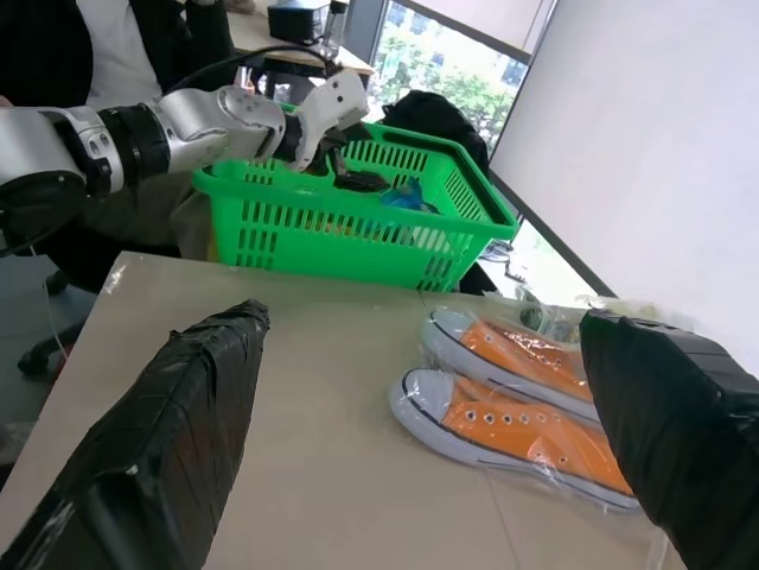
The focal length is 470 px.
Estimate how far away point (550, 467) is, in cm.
41.7
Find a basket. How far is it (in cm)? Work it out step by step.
Position in the image: (280, 219)
Opposite edges: (193, 180), (517, 222)
Size in the image = sqrt((517 - 193)^2 + (222 - 180)^2) = 327 px
Actual size ≈ 38.0 cm
Distance = focal length * actual size / size in the image = 470 * 38.0 / 327 = 54.6 cm
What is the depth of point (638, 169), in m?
0.84
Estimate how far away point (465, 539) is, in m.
0.38
